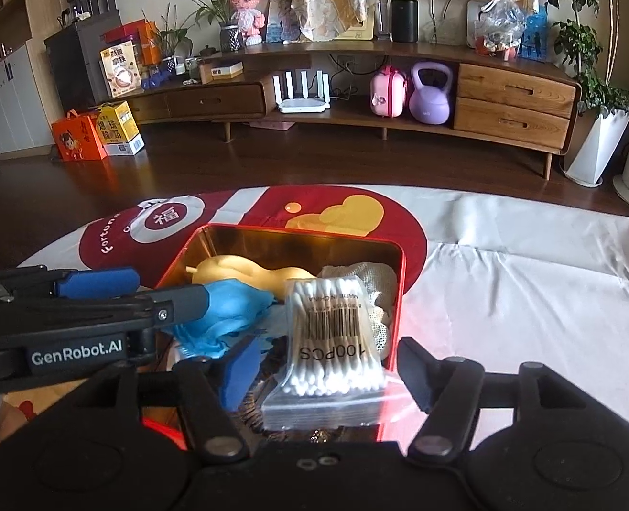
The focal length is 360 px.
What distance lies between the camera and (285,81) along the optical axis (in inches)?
60.62

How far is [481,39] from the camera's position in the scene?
1.153 metres

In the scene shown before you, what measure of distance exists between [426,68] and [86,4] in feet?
6.906

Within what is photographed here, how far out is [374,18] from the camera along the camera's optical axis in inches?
51.75

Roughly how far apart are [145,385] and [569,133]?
1.583 metres

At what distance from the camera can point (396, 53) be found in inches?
47.82

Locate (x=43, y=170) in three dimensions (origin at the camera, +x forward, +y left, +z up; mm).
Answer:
(1981, 1974, 617)

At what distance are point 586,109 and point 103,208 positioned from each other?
211.8cm

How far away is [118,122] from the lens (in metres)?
1.660

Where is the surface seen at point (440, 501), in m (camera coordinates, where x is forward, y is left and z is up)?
(0.042, -0.018, -0.037)

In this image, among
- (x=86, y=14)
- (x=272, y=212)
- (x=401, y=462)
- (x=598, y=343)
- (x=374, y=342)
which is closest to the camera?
(x=401, y=462)

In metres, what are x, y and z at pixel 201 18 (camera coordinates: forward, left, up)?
(1.560, 0.630, 1.291)

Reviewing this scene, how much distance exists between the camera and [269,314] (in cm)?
23.4

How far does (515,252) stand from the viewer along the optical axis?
0.330 meters

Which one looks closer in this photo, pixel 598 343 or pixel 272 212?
pixel 598 343

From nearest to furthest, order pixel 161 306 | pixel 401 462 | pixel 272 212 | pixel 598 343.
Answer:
pixel 401 462
pixel 161 306
pixel 598 343
pixel 272 212

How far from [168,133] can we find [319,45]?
1075mm

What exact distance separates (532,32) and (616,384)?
5.155 feet

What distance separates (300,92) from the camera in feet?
5.222

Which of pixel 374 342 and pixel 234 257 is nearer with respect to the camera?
pixel 374 342

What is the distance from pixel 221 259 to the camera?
27.0 centimetres

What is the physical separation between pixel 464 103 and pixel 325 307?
52.32 inches

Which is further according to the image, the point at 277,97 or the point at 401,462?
the point at 277,97
